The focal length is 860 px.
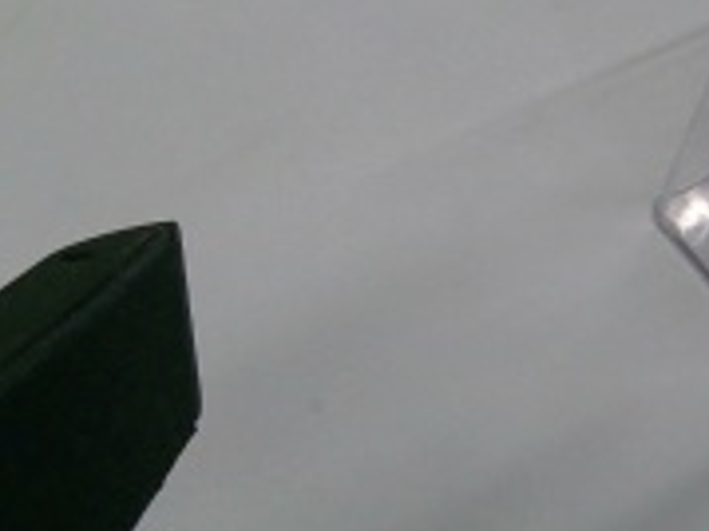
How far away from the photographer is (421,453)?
7.94 inches

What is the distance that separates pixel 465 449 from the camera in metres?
0.20

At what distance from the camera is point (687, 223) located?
218mm

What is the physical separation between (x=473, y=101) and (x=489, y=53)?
0.02m

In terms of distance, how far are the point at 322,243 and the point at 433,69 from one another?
6.8cm

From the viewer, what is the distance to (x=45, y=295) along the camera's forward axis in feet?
0.27

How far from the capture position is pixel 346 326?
0.718 ft

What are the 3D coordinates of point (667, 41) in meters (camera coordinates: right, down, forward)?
(0.100, -0.073, 0.263)

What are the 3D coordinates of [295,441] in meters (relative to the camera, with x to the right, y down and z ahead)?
(-0.013, 0.040, 0.205)

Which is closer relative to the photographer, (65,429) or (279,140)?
(65,429)

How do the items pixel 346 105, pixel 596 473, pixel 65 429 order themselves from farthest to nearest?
pixel 346 105 > pixel 596 473 > pixel 65 429

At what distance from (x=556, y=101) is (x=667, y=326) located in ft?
0.26

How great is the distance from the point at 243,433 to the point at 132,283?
0.13 m

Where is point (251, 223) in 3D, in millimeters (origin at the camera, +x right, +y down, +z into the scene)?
(-25, -11, 235)

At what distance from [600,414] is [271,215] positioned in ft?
0.33

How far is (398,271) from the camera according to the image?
226 mm

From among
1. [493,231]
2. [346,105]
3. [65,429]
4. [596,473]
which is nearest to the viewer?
[65,429]

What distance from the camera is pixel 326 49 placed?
0.869 feet

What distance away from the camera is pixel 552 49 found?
26.2cm

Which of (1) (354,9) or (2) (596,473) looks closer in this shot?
(2) (596,473)

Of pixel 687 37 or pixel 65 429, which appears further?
pixel 687 37

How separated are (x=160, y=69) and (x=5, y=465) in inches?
8.14

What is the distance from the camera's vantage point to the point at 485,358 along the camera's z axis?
0.697 ft
